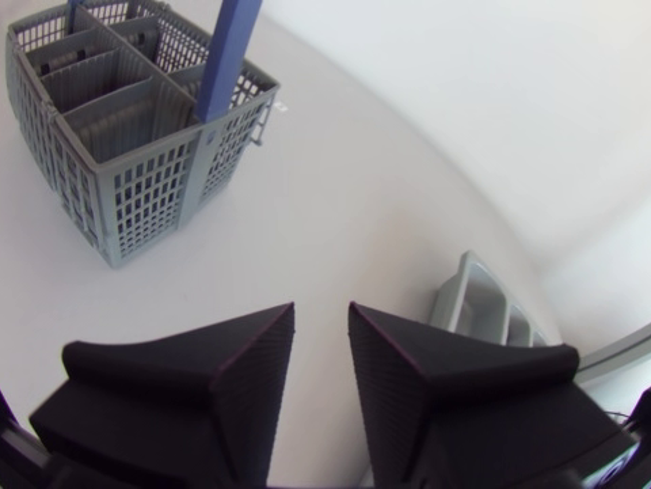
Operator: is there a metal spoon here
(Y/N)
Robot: N.
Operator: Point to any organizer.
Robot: 480,306
